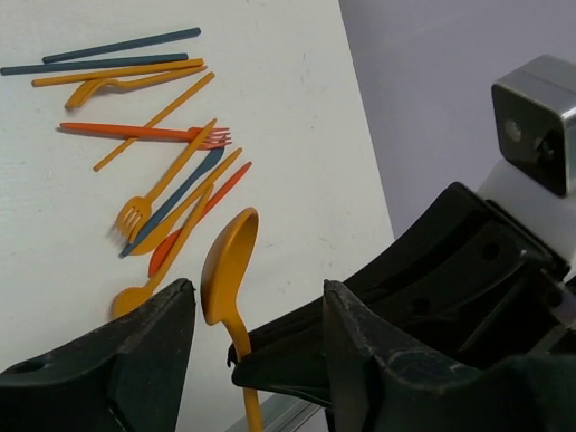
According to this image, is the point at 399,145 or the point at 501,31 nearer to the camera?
the point at 501,31

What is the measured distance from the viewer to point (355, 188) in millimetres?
705

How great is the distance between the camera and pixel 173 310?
0.381ft

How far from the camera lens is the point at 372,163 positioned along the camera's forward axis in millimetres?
773

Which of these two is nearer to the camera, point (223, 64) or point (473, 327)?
point (473, 327)

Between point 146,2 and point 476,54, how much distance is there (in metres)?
0.539

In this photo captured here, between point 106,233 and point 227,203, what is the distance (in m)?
0.146

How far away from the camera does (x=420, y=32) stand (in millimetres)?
774

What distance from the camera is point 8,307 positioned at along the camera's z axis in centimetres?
27.6

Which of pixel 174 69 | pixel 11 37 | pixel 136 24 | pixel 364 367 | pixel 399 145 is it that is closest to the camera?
pixel 364 367

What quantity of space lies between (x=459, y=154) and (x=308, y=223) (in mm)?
344

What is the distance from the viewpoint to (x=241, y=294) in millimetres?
454

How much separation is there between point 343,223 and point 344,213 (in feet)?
0.057

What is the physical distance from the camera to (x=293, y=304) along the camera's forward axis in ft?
1.709

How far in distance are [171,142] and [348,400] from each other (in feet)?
1.198

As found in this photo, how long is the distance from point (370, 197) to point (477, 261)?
1.906 ft

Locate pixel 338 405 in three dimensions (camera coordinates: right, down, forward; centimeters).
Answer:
(1.2, 4.6, 10.5)

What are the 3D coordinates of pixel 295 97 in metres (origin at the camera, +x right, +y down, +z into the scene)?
(0.010, -0.162, 0.611)

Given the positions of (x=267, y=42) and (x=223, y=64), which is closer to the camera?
(x=223, y=64)

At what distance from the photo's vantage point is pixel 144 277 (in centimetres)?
36.4

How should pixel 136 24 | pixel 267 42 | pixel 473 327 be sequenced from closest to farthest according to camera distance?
pixel 473 327 → pixel 136 24 → pixel 267 42

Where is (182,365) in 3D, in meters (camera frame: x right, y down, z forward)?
(-0.031, 0.045, 0.127)

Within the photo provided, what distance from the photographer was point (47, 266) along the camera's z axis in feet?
0.991
